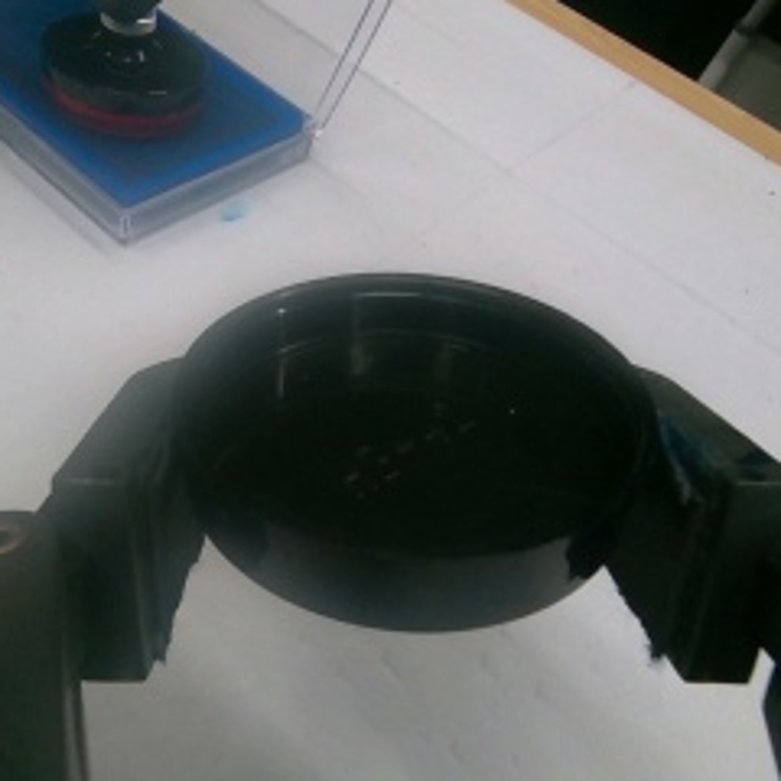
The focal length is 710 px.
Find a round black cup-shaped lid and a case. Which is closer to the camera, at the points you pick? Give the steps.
Round black cup-shaped lid: at (418, 421), depth ≈ 11.2 cm
Case: at (284, 43), depth ≈ 31.7 cm
Comparison: 11.2 < 31.7
Answer: round black cup-shaped lid
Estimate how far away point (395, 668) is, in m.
0.157
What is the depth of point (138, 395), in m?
0.093
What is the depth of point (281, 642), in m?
0.155
